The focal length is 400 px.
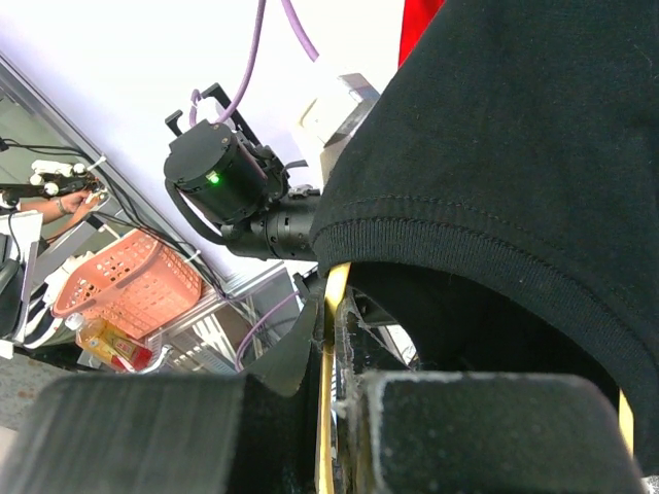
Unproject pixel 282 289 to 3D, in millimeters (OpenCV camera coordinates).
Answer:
(-113, 84, 897)

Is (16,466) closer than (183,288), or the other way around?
(16,466)

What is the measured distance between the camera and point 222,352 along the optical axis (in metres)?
1.054

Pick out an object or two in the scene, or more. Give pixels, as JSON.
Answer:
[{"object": "yellow hanger", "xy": [332, 340]}]

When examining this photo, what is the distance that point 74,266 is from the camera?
3.355ft

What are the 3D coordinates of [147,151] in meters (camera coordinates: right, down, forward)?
(-0.343, -0.185, 0.739)

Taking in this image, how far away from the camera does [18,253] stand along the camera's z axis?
54.3cm

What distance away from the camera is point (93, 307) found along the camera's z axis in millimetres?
829

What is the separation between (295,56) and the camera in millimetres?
706

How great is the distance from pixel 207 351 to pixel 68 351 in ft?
5.555

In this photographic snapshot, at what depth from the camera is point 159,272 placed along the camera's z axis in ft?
2.783

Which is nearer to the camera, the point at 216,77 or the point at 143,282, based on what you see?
the point at 216,77

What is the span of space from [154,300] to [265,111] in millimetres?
473

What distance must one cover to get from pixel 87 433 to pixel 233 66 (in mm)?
748

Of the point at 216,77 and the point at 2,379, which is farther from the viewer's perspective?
the point at 2,379

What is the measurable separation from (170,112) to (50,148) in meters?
0.211

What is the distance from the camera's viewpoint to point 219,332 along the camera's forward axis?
1002 mm

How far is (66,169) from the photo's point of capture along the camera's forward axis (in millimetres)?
698
